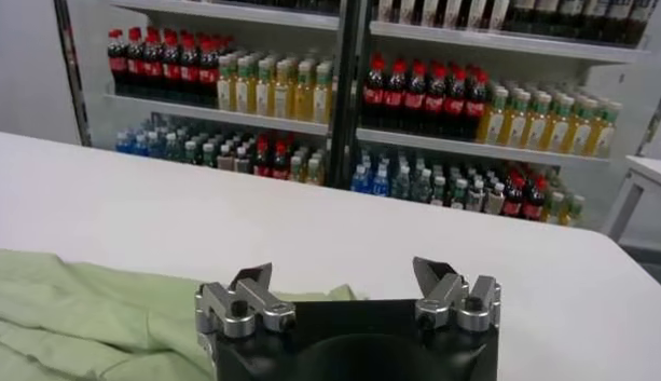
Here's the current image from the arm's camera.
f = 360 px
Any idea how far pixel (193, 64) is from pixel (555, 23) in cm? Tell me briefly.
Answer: About 123 cm.
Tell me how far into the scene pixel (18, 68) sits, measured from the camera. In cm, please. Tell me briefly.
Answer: About 203 cm.
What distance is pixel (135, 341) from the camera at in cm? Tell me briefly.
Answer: Roughly 30 cm from the viewpoint.
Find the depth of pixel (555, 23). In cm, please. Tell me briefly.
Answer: 112 cm, roughly.
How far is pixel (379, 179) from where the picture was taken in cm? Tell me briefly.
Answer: About 134 cm.
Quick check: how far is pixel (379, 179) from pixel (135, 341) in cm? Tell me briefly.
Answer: roughly 110 cm
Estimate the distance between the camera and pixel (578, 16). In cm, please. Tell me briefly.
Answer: 109 cm, roughly.
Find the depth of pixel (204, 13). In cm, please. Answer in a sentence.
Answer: I'd say 121 cm.
